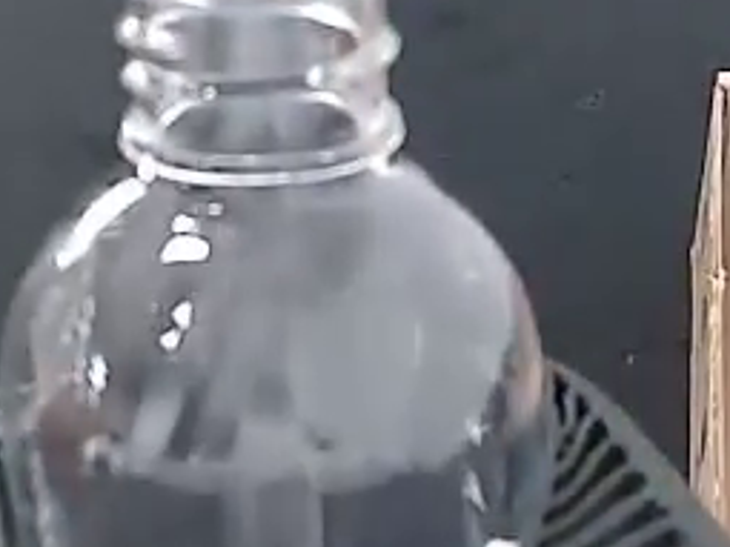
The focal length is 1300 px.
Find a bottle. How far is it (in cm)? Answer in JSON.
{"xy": [273, 388], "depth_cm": 9.5}
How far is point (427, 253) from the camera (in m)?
0.101
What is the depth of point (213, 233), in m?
0.096
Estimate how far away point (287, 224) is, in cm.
9.6
